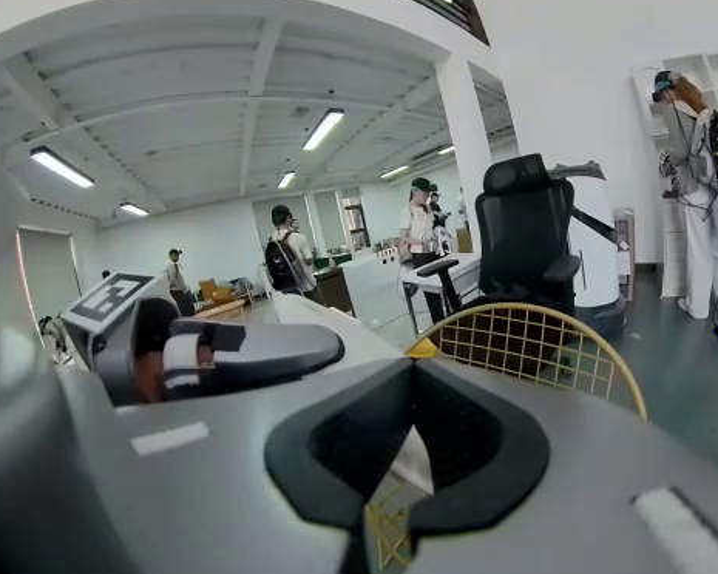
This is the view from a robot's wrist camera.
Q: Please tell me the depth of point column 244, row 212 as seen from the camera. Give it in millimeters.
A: Point column 244, row 212 sits about 5724 mm away.
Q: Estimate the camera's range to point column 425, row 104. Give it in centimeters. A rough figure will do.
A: 266 cm from the camera.
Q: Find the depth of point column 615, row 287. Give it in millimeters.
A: Roughly 830 mm.
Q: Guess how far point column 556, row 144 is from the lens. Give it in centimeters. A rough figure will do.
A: I'd estimate 147 cm.
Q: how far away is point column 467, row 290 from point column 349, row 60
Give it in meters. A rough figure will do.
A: Estimated: 2.43 m.
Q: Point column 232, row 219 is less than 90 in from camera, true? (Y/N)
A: N
